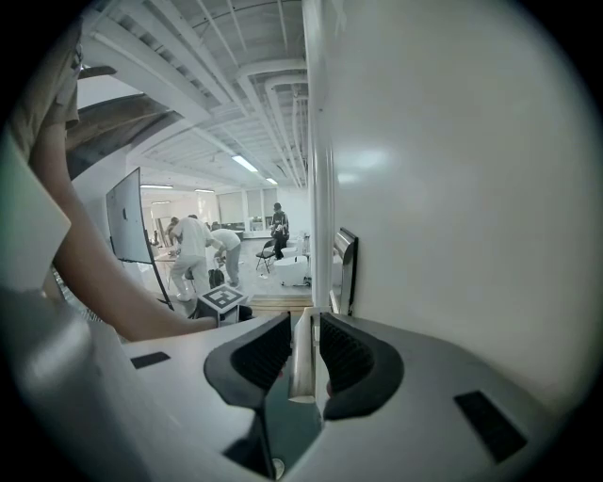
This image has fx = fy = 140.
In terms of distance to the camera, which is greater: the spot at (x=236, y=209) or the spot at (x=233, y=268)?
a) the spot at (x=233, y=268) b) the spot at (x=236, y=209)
b
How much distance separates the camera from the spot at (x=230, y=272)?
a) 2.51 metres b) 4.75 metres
a
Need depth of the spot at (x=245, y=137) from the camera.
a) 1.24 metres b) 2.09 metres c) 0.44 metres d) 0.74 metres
b
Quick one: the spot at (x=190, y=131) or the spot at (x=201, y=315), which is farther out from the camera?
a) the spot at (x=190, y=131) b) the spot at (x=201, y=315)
a
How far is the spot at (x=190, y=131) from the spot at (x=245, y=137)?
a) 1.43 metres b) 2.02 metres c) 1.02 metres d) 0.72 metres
c
